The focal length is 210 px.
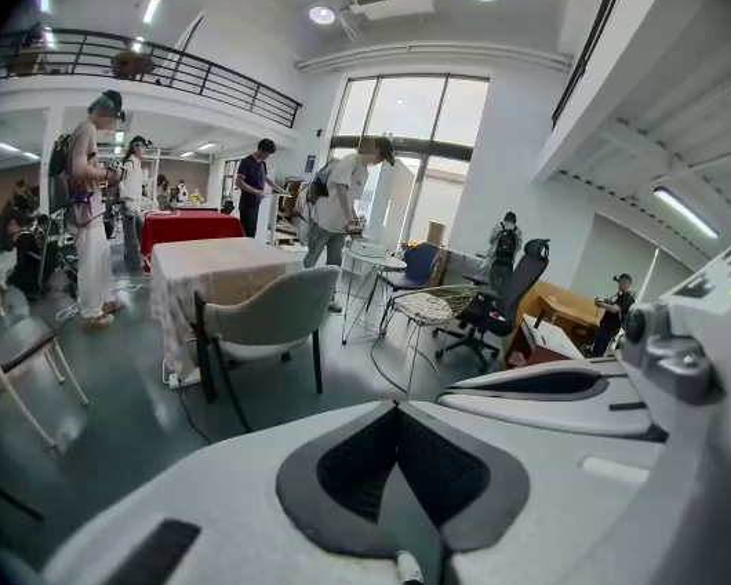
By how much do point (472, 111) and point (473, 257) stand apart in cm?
299.7

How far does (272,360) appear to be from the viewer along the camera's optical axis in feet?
4.128

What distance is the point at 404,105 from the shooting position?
3594 mm

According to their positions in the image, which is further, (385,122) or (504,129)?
(385,122)

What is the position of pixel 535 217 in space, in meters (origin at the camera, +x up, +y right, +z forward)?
(1.319, 2.826, 2.721)

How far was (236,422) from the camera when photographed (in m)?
0.826

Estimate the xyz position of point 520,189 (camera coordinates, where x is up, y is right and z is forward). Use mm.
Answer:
(1800, 2573, 2756)

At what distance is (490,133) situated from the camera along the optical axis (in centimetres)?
277.7

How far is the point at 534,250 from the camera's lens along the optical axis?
3.991 ft

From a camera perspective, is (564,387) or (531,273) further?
(531,273)

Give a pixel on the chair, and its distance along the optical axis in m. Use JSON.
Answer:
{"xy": [271, 315], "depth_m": 0.572}

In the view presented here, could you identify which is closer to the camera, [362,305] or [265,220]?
[362,305]

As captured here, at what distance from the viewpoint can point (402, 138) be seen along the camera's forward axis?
12.525 ft

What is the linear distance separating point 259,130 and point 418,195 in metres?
3.814

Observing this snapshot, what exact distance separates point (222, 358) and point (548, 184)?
446.2 cm

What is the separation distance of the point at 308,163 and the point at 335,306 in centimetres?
441.4

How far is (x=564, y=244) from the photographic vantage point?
2542mm

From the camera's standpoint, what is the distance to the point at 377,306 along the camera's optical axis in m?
2.343
